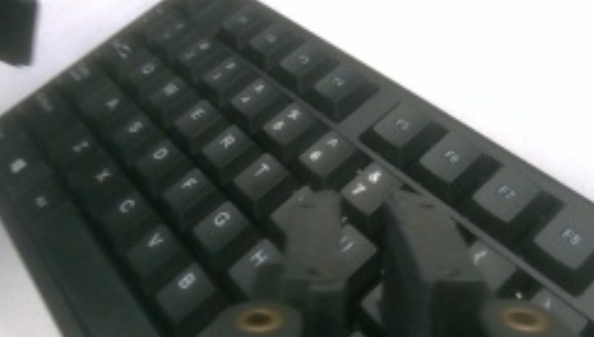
(1) Give me the range from the camera to the keyboard located at [201, 113]. In metres, please. Round it.
Solution: 0.19 meters.
(2) Distance of the spot at pixel [539, 255] from camera < 0.07 meters? Reply YES or NO.
Solution: NO
(3) For my depth test, please say which of the spot at pixel [23, 133] and the spot at pixel [380, 118] is the farther object.
Solution: The spot at pixel [23, 133] is the farther one.
(4) Depth of the spot at pixel [123, 142] from the viewer in metres? Round it.
Solution: Roughly 0.19 meters from the viewpoint.
(5) What's the extra depth of the spot at pixel [524, 30] beyond the spot at pixel [495, 174] in metres? Round it.
Solution: The spot at pixel [524, 30] sits 0.06 meters further back.
